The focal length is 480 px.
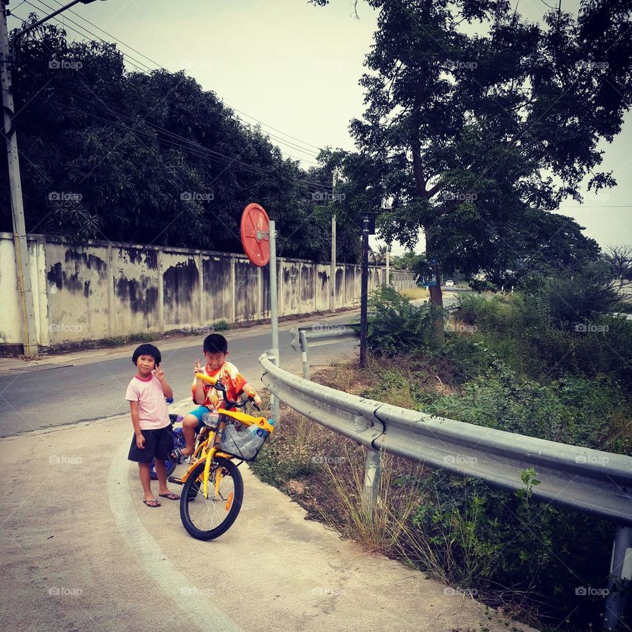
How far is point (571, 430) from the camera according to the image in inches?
154

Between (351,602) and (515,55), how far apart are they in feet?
37.1

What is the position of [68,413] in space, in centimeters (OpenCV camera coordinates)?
(-353, 139, 683)

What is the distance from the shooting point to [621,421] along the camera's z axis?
5.32 m

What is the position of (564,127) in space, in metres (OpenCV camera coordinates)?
(5.28, -4.00, 10.20)

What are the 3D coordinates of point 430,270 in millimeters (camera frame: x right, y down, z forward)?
(2720, -1090, 11438)

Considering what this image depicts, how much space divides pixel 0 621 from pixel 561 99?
465 inches

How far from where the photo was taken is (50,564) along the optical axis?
3.06 m

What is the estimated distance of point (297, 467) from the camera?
4613 millimetres

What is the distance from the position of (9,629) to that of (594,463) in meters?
3.04

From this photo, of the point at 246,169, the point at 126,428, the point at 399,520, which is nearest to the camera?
the point at 399,520

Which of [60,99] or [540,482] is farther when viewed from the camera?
[60,99]

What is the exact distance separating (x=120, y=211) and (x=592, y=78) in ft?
41.9

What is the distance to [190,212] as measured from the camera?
17078 millimetres

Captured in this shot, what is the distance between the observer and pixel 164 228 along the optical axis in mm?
17188

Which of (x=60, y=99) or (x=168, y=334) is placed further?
(x=168, y=334)

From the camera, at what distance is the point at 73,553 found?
10.5 feet

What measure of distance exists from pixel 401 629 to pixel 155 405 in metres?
2.57

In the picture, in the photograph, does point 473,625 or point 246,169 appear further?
point 246,169

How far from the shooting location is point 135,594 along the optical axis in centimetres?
274

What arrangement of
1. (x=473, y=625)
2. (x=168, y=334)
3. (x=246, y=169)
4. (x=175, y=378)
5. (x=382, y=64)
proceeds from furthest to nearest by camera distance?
(x=246, y=169) > (x=168, y=334) > (x=382, y=64) > (x=175, y=378) > (x=473, y=625)

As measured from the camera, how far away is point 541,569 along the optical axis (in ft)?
8.90

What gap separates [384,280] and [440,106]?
27.3 meters
